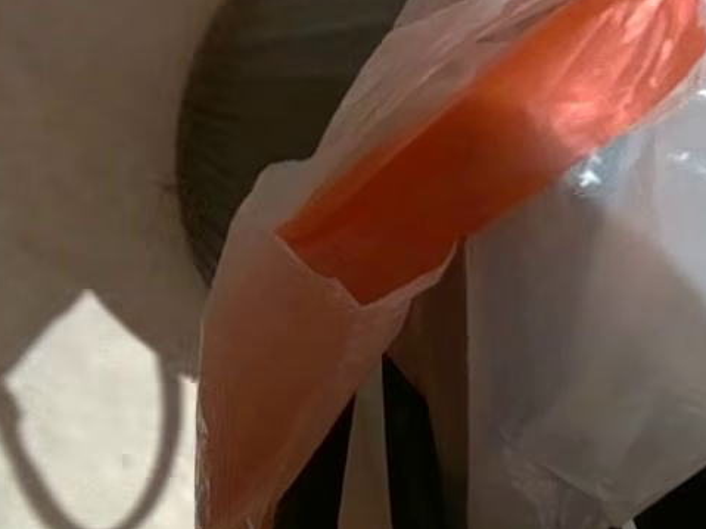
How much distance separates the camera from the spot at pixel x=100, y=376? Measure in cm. 39 cm
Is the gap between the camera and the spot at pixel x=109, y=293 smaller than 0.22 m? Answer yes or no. no
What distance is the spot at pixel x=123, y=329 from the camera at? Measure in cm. 39 cm
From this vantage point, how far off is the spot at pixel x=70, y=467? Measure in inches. 15 in
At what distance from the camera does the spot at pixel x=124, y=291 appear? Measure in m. 0.38 m
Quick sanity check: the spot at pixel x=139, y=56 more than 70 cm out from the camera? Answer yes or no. no
